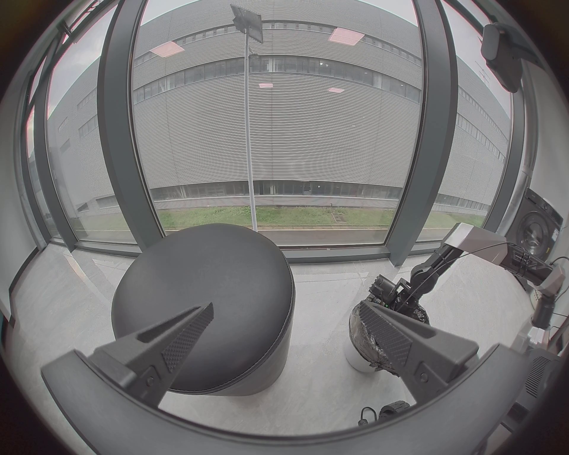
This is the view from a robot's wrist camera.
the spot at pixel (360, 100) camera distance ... 46.9 cm
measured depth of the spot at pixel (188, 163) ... 58.5 cm
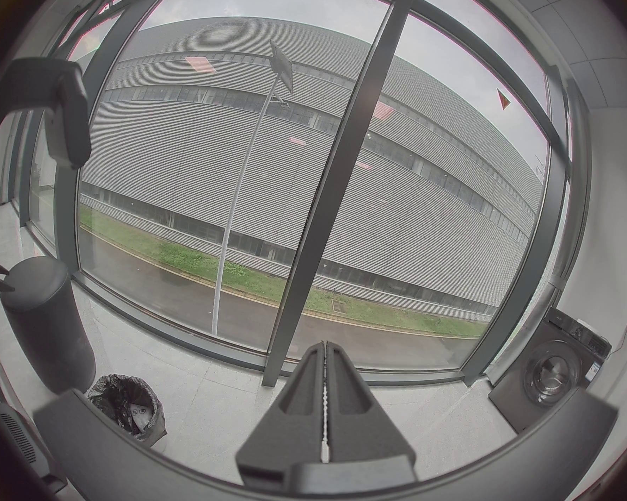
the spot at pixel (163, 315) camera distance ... 79.7 cm
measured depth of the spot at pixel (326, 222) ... 53.2 cm
